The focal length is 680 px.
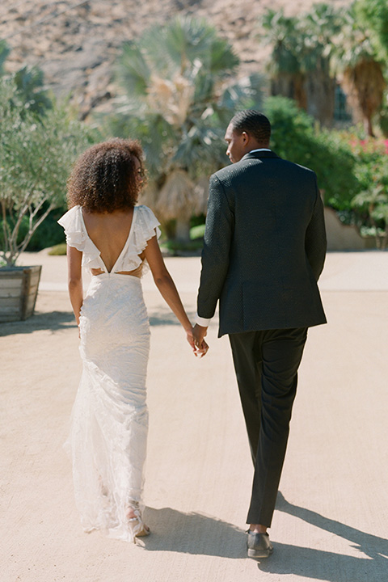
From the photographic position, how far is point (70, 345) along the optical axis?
7.62 m

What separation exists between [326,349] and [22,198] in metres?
5.03

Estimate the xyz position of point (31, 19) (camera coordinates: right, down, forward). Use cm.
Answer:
(-1540, -2564, 6450)

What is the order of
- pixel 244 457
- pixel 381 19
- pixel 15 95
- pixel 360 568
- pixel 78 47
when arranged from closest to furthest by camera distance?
pixel 360 568 < pixel 244 457 < pixel 15 95 < pixel 381 19 < pixel 78 47

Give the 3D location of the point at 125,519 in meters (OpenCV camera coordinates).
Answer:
(-0.30, 1.02, 3.04)

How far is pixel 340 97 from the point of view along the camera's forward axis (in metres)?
47.5

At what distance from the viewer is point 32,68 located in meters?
25.9

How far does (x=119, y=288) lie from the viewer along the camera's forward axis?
3182mm

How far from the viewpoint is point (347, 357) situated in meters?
6.93

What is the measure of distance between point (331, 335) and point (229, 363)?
5.99 feet

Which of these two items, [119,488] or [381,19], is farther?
[381,19]

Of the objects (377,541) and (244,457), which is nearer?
(377,541)

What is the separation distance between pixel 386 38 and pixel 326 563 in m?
24.2

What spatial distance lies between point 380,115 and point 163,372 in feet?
107

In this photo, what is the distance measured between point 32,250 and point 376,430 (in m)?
23.3

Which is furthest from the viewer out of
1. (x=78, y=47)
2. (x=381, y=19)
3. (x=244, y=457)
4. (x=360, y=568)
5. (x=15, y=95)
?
(x=78, y=47)

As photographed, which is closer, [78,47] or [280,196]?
[280,196]

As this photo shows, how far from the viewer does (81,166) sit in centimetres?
320

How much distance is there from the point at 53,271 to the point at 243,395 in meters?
14.4

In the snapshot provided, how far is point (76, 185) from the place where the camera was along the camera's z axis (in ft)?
10.4

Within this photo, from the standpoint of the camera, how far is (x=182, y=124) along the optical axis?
24.2 m

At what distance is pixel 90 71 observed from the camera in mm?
52812

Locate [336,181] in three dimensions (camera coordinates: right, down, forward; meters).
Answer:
(5.72, -4.39, 27.34)
